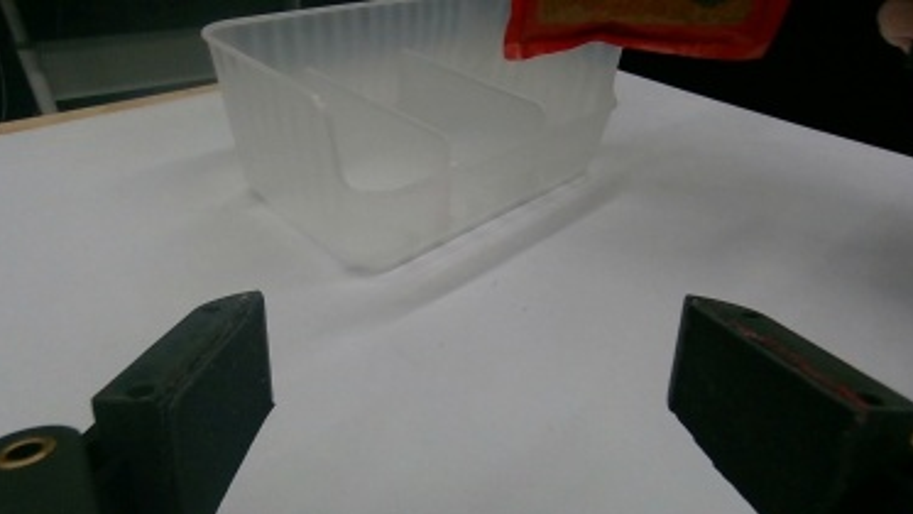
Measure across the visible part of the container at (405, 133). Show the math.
Actual span: about 23.4 cm
Edges: (238, 153), (612, 106)
Span in the image = sqrt((612 - 238)^2 + (153 - 106)^2) = 377 px
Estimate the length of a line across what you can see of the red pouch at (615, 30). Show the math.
Actual span: about 14.4 cm
Edges: (507, 30), (777, 30)
Span in the image = 777 - 507 = 270 px
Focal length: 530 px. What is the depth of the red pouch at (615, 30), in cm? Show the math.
Depth = focal length * actual span / span in the image = 530 * 14.4 / 270 = 28.3 cm
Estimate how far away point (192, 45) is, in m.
1.607
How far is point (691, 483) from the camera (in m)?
0.195
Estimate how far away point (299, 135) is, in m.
0.241
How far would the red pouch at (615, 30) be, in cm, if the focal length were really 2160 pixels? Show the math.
Depth = focal length * actual span / span in the image = 2160 * 14.4 / 270 = 115.2 cm
